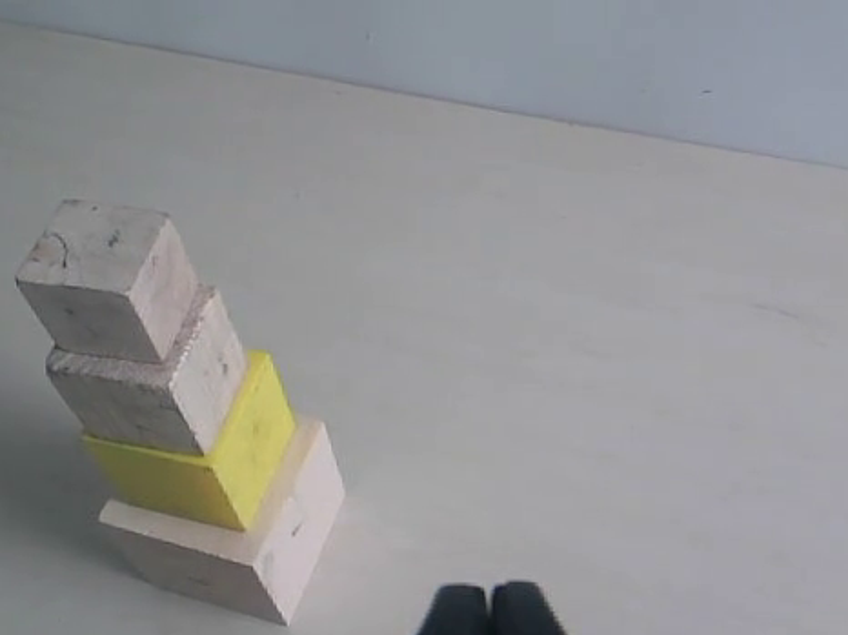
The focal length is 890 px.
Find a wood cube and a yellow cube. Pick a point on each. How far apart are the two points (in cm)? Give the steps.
Wood cube: at (106, 277), depth ≈ 29.9 cm
Yellow cube: at (215, 486), depth ≈ 37.4 cm
Difference across the image ≈ 7.8 cm
Depth difference = 37.4 - 29.9 = 7.5 cm
Total distance = √(difference across the image² + depth difference²) = √(7.8² + 7.5²) = 10.8 cm
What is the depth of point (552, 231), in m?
0.622
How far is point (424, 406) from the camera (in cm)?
54.4
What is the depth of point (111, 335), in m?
0.316
